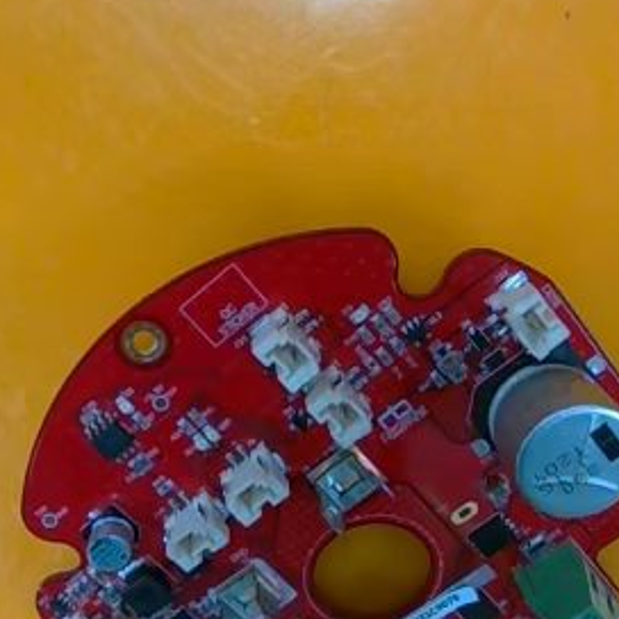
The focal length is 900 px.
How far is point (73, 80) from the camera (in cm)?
12.4
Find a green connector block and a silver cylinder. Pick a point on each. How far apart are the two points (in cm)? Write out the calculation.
Green connector block: pixel (563, 588), depth ≈ 12.9 cm
Silver cylinder: pixel (563, 442), depth ≈ 10.8 cm
Gap in the image plane ≈ 2.3 cm
Depth gap = 12.9 - 10.8 = 2.1 cm
Total distance = sqrt(gap in the image plane^2 + depth gap^2) = sqrt(2.3^2 + 2.1^2) = 3.1 cm
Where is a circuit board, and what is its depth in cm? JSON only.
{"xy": [199, 476], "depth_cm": 12.7}
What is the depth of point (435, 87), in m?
0.121
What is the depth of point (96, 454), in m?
0.126
